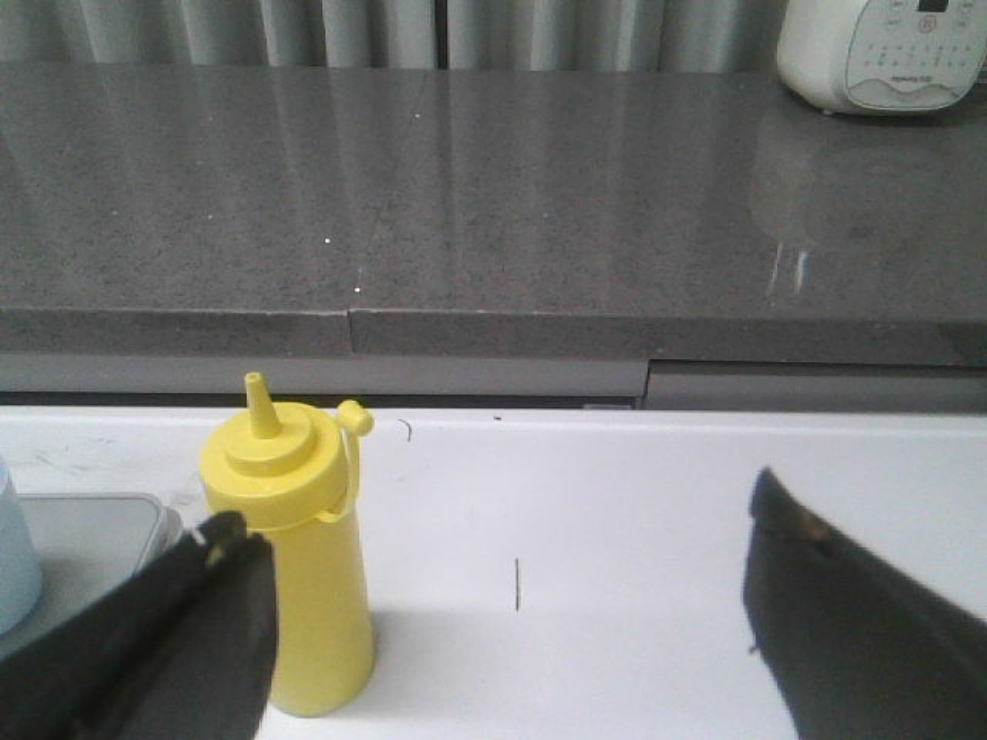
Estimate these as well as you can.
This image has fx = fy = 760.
The lateral correction needed for the bottle at pixel (279, 466) is to the left.
Ignoring sideways offset, the bottle at pixel (279, 466) is ahead of the fingertips along the approach axis by seventeen centimetres.
